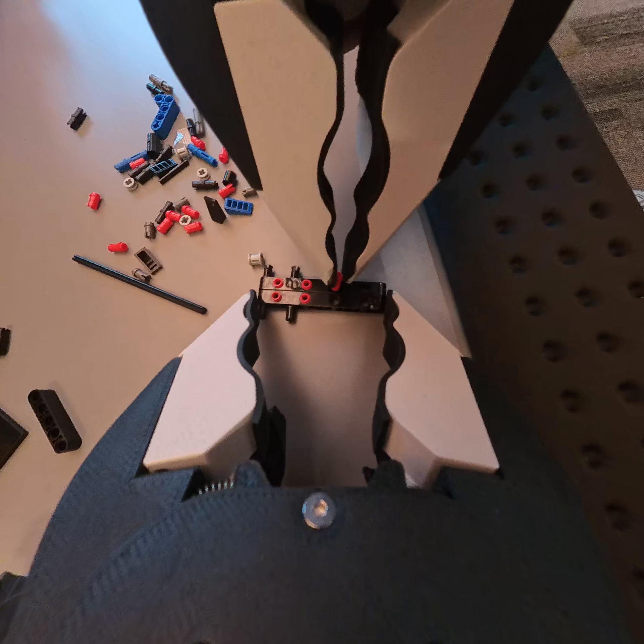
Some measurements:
The black assembly at x=322, y=294 and pixel x=102, y=94 differ in depth, and the closer of them is the black assembly at x=322, y=294.
Between pixel x=498, y=366 and the table at x=42, y=296, the one that comes first in depth is pixel x=498, y=366.
Along the camera's viewing axis, pixel x=305, y=367 is 15 centimetres out.
The z-distance from the camera to pixel x=66, y=49 is 22 centimetres.
